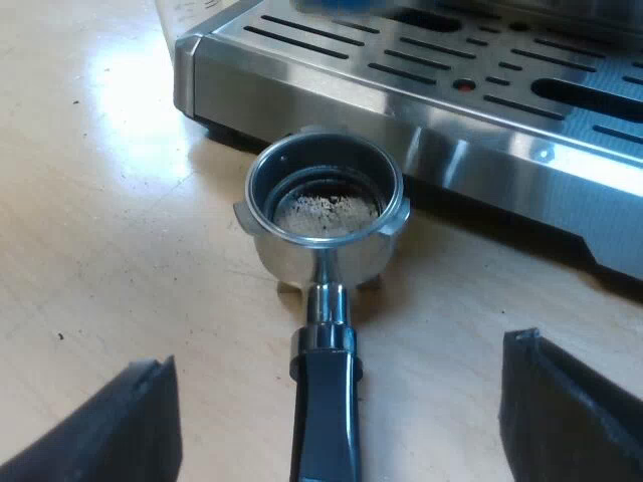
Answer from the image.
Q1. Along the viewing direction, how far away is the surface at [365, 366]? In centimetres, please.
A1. 24.8 cm

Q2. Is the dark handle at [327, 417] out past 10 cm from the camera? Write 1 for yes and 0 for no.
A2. 1

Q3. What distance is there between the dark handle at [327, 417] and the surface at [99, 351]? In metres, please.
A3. 0.113 m

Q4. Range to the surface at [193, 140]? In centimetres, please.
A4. 36.3 cm

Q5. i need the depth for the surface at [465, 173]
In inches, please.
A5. 10.8 in

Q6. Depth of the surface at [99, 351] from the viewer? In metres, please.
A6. 0.258 m

